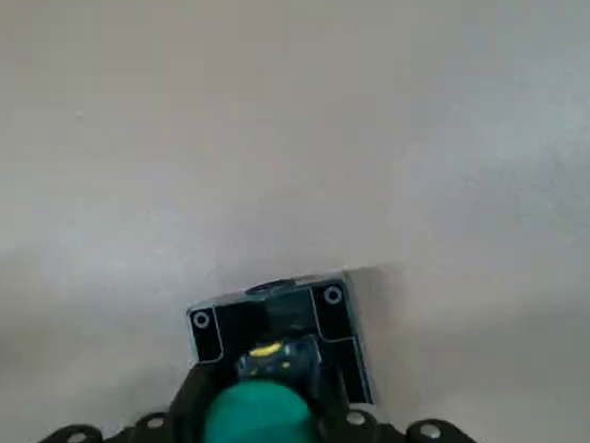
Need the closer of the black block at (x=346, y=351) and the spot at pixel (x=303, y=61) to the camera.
The black block at (x=346, y=351).

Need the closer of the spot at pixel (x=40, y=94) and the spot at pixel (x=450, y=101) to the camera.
The spot at pixel (x=450, y=101).

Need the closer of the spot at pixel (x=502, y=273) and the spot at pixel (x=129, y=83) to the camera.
The spot at pixel (x=502, y=273).

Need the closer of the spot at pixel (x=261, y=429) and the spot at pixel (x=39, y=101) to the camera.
The spot at pixel (x=261, y=429).

